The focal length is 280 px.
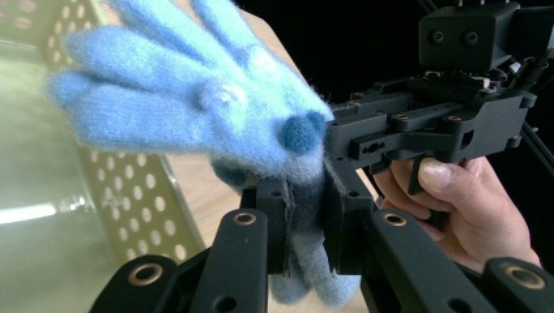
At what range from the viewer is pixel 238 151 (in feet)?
0.267

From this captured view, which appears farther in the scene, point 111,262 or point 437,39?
point 111,262

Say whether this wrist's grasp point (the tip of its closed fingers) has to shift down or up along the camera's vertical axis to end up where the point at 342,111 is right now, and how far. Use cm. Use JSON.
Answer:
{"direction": "up", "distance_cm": 3.1}

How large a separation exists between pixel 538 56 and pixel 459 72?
0.036 m

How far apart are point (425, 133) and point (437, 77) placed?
7.0cm

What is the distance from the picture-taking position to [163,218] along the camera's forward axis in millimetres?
164

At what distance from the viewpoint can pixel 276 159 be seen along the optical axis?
0.082 meters

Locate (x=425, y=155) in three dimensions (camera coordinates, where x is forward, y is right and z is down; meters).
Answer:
(0.150, 0.078, 0.000)

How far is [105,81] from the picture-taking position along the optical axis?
0.269ft

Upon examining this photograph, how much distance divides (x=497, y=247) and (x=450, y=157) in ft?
0.311

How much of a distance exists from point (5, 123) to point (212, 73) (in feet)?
0.640

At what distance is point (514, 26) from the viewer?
145mm

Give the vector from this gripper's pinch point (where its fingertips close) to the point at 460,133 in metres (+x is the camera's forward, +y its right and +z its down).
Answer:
(0.010, 0.071, -0.018)

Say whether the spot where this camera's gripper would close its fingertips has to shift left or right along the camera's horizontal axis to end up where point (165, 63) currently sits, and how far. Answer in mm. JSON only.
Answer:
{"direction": "left", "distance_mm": 43}

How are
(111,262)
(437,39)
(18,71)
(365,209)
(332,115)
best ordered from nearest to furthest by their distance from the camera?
(365,209) < (332,115) < (437,39) < (111,262) < (18,71)

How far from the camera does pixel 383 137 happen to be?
0.129 meters

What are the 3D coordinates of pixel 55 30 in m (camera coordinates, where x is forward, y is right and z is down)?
(0.217, -0.171, -0.098)

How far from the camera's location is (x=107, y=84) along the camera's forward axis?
3.20 inches

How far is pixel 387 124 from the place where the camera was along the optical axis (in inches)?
5.32

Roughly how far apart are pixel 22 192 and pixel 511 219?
0.303m

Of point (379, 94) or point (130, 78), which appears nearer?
point (130, 78)

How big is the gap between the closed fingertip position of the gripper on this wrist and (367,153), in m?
0.036

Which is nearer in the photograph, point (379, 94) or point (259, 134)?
point (259, 134)

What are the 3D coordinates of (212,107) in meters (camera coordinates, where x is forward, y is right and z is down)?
(0.080, -0.018, -0.014)

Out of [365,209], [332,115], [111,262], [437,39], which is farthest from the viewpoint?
[111,262]

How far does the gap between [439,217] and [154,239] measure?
7.23 inches

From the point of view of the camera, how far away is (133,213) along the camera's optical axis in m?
0.178
